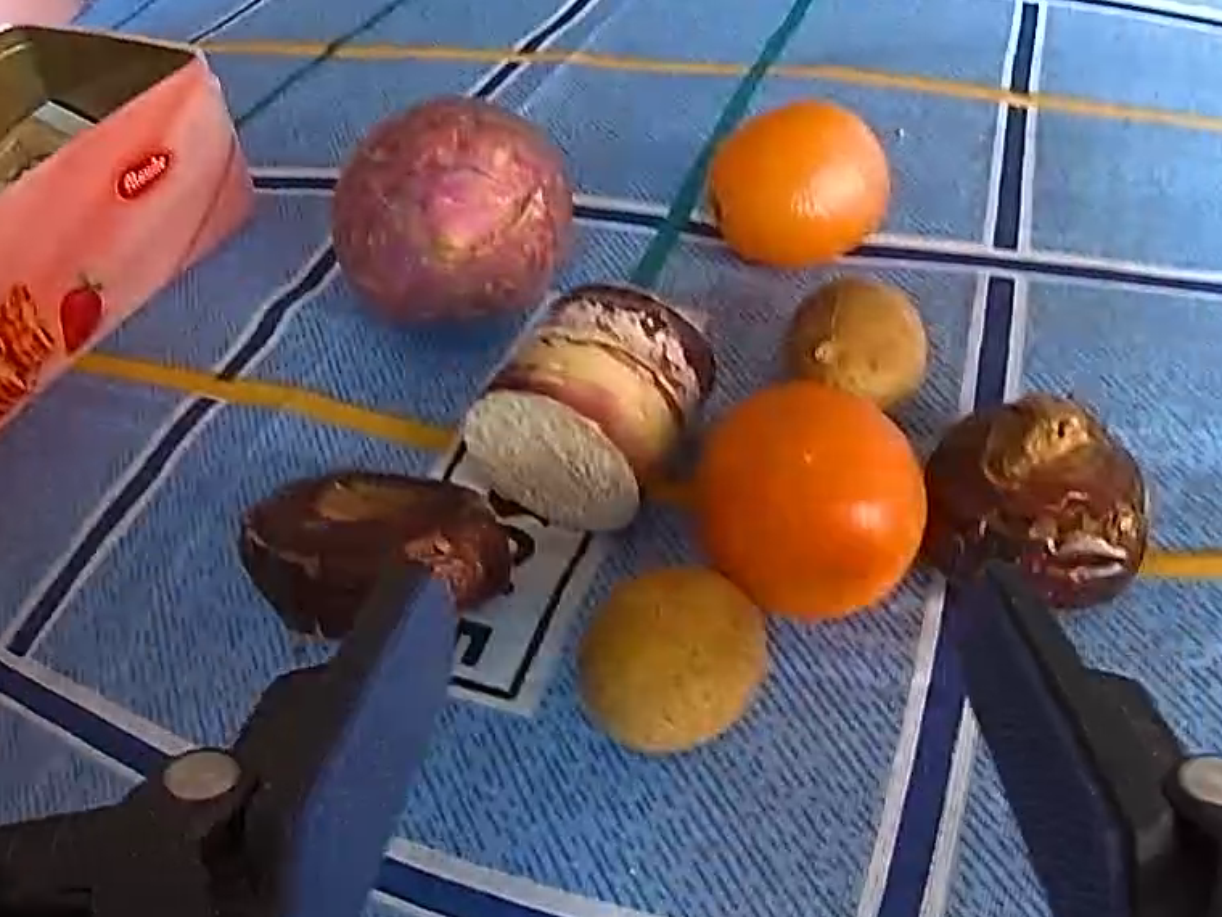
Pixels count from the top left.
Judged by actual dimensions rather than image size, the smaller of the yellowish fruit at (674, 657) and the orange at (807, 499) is the yellowish fruit.
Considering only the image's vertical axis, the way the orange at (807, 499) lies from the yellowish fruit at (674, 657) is up.
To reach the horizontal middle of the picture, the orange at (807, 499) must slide left.
